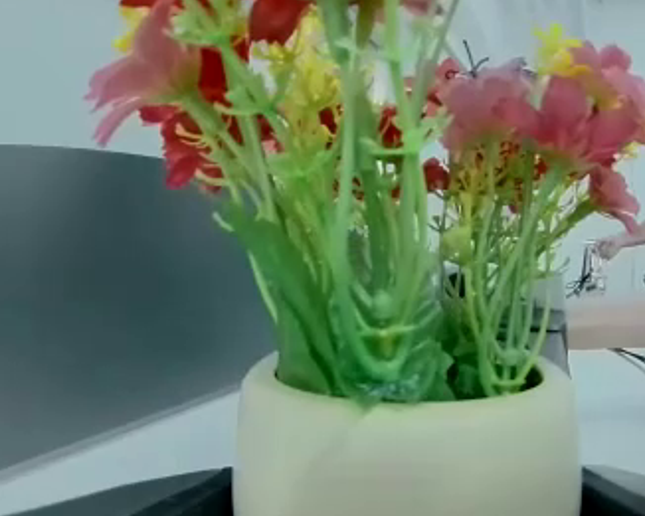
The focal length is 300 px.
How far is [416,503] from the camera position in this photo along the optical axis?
0.039 meters

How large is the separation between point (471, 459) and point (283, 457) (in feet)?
0.122

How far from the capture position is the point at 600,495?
0.034 m

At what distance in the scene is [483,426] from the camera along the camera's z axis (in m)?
0.041

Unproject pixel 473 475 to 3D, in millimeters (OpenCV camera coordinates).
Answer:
(25, 38, 38)

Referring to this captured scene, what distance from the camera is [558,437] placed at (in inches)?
1.65

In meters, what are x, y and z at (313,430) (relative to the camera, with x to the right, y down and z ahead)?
(-0.003, 0.032, 0.051)

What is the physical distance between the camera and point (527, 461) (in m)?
0.039

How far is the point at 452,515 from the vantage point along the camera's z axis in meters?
0.036

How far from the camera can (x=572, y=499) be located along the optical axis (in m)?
0.037

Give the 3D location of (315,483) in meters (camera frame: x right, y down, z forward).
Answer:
(-0.004, 0.042, 0.047)

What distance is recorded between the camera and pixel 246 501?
5.8cm

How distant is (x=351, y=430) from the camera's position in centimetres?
4.7

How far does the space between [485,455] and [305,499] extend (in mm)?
36
